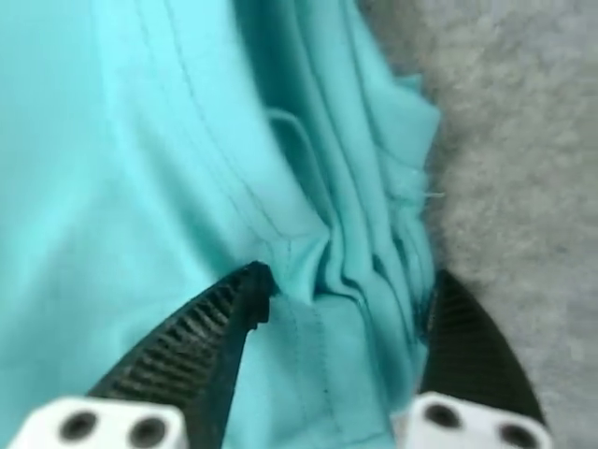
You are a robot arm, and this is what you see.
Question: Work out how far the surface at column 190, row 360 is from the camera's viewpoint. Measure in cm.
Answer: The depth is 8.9 centimetres.

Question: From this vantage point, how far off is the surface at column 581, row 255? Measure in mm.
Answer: I'd estimate 100 millimetres.

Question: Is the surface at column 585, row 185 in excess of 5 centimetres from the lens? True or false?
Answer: true

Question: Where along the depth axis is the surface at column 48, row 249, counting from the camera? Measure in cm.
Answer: It's about 12.2 centimetres away.

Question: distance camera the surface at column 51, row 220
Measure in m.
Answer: It's about 0.119 metres away.

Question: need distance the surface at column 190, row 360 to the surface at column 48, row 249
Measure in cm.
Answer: Approximately 6.2 centimetres.

